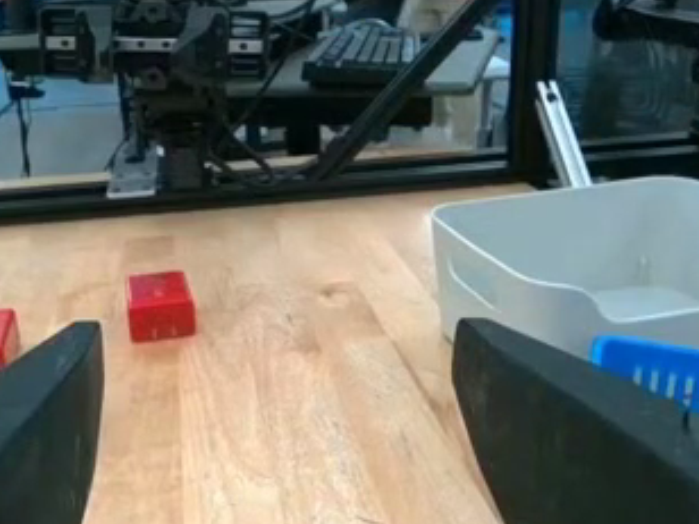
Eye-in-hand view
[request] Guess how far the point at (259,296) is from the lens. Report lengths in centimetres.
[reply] Maybe 56.5 centimetres.
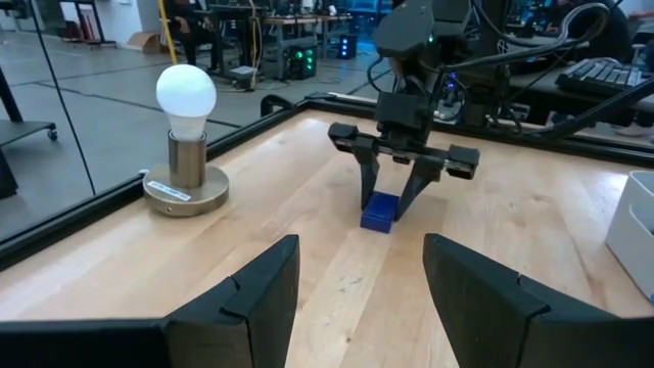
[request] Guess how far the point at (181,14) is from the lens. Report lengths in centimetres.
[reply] Maybe 442.6 centimetres.
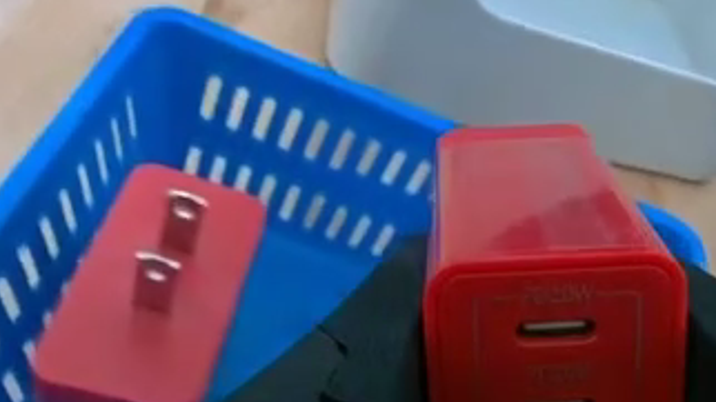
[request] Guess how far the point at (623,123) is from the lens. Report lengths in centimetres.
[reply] Maybe 25.2 centimetres.
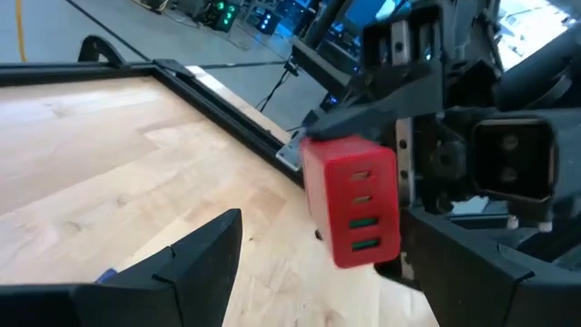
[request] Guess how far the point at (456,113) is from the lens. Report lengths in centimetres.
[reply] Maybe 18.0 centimetres.
